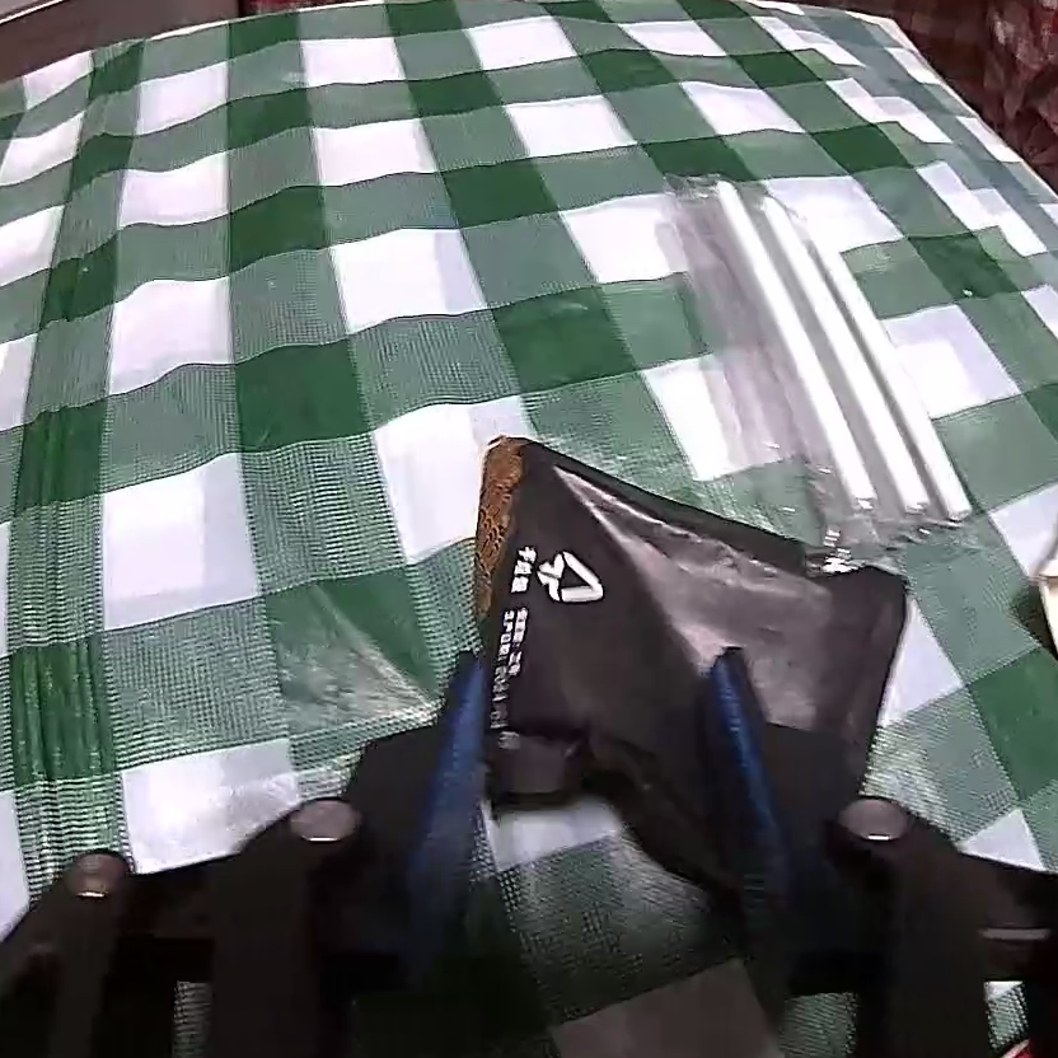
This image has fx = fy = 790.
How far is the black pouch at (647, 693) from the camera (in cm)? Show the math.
True size ≈ 5.0 cm
Edge pixels: (609, 798), (712, 515)
Size in the image = √((712 − 609)² + (798 − 515)²) = 301 px
Depth = focal length × true size / size in the image = 790 × 5.0 / 301 = 13.1 cm
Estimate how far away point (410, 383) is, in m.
0.159
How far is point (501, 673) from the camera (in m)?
0.116
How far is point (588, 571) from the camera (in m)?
0.123
